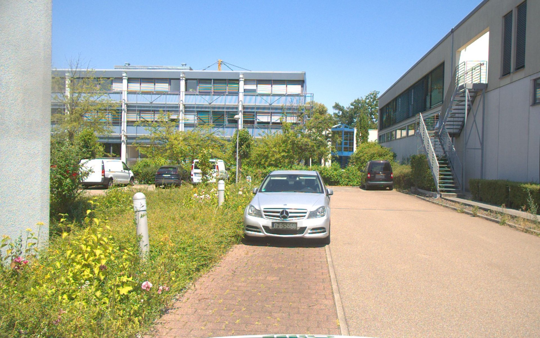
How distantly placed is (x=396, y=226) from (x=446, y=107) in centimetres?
1488

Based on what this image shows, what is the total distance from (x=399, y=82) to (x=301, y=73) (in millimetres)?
9554

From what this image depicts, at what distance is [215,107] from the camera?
46.0 meters

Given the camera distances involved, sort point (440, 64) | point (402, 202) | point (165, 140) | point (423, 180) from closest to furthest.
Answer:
point (402, 202)
point (423, 180)
point (440, 64)
point (165, 140)

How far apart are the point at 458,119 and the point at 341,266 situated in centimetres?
2182

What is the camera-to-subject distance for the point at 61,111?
42.5m

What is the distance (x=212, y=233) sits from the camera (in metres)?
7.83

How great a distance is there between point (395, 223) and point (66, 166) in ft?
36.6

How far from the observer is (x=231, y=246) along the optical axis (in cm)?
869

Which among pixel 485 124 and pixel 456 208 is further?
pixel 485 124

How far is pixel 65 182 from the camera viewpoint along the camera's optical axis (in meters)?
15.7

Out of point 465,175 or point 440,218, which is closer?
point 440,218

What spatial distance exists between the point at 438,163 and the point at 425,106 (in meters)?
8.89

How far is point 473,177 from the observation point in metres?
23.7

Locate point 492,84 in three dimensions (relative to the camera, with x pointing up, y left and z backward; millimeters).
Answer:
(3655, -10267, -21350)

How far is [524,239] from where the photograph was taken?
10374mm

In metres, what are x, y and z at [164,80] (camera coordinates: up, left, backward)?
(8.40, 11.25, -46.45)

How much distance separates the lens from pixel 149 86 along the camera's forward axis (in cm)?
4655

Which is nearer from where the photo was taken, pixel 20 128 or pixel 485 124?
pixel 20 128

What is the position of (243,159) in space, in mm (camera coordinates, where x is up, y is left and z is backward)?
(482, 2170, -31668)

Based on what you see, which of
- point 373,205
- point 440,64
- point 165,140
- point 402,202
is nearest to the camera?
point 373,205

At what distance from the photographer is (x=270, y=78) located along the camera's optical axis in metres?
45.3

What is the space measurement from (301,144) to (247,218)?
25434 mm
